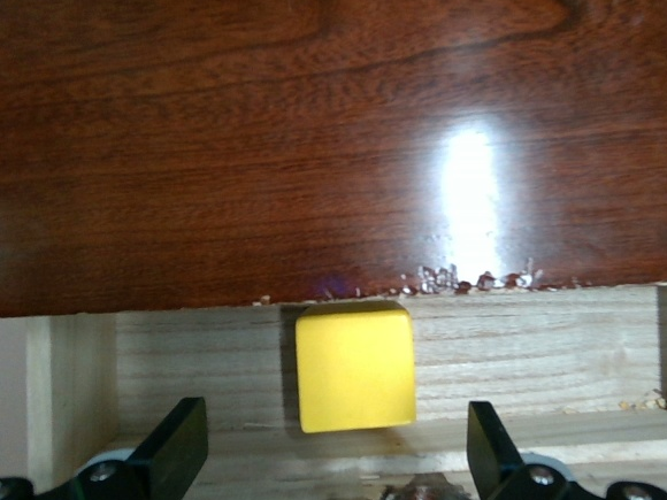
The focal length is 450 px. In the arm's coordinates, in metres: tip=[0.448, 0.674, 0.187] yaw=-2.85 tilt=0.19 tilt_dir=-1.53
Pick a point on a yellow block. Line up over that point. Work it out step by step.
Yellow block: at (357, 345)
Spot straight below the gripper: (342, 396)
Offset right in the image ~ 0.006 m
Offset up in the image ~ 0.021 m
Image right, in the arm's axes = (cos(yaw), sin(yaw)) = (cos(-2.85), sin(-2.85)) = (-0.958, -0.287)
Image up, in the arm's axes = (-sin(yaw), cos(yaw)) = (0.287, -0.958)
Move = offset right * image right + offset up * image up = 0.006 * (-0.958, -0.287) + 0.021 * (0.287, -0.958) = (0.000, -0.022) m
New position = tip + move = (0.448, 0.674) + (0.000, -0.022) = (0.448, 0.652) m
Length of the move = sqrt(0.000**2 + (-0.022)**2) = 0.022 m
Lined up before the move (within 0.02 m)? 0.022 >= 0.02, so no
